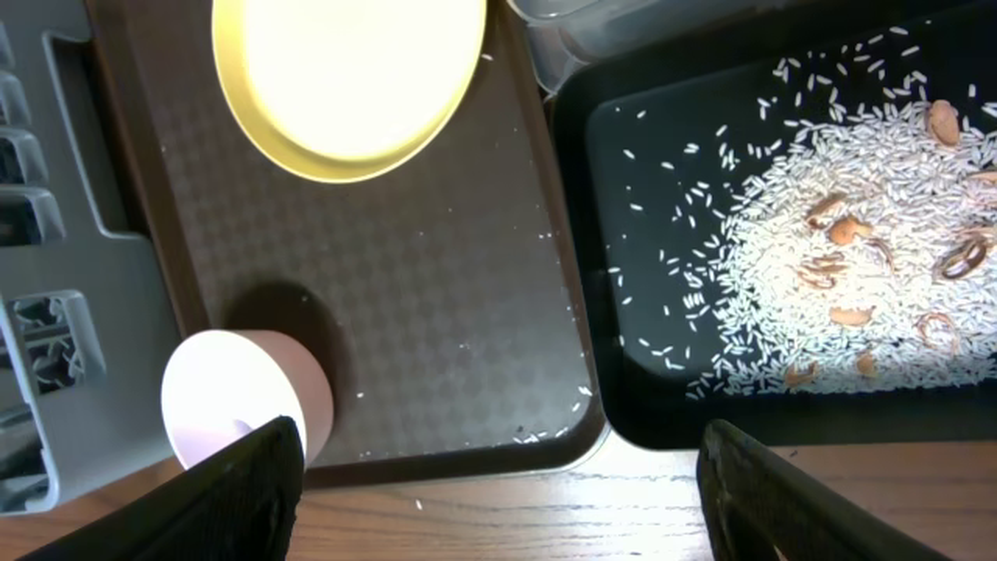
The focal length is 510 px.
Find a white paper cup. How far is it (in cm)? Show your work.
Location: (243, 379)
Endpoints: (162, 400), (331, 396)
Span in pixels = √((331 - 162)² + (400 - 396)²) = 169 px
Actual span ≈ 11.4 cm
Distance from the camera = focal length · actual span / span in pixels = 510 · 11.4 / 169 = 34.4 cm
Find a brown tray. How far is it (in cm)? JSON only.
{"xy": [407, 267], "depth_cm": 31.9}
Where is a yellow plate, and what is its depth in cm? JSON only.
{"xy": [348, 70], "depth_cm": 31.1}
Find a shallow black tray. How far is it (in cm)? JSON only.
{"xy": [697, 78], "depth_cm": 25.0}
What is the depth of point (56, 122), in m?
0.35
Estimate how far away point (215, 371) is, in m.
0.35
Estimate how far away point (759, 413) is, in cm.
25.9
